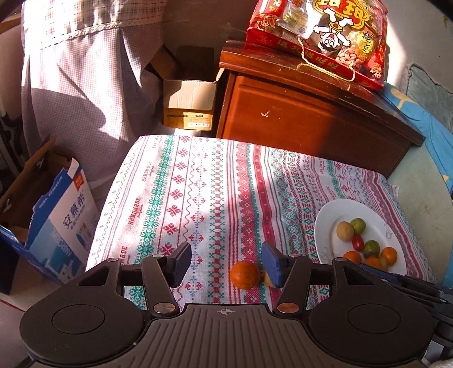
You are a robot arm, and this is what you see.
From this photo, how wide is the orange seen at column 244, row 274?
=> 0.032 meters
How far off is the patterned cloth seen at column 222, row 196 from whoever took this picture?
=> 0.299 meters
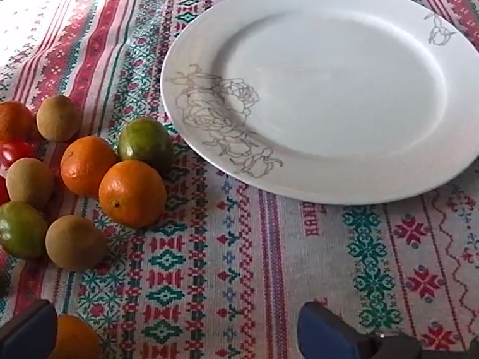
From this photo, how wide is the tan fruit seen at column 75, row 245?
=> 0.028 meters
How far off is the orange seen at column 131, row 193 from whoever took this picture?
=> 0.216 meters
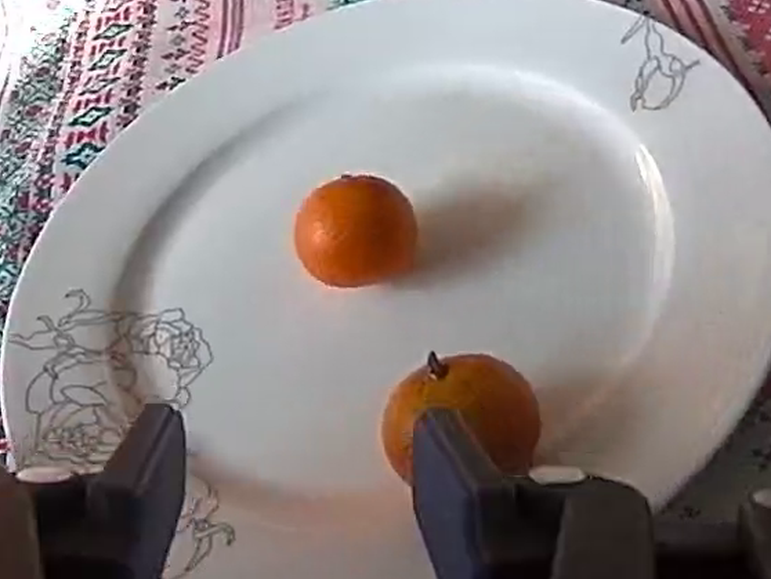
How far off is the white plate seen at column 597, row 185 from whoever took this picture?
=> 0.254 meters
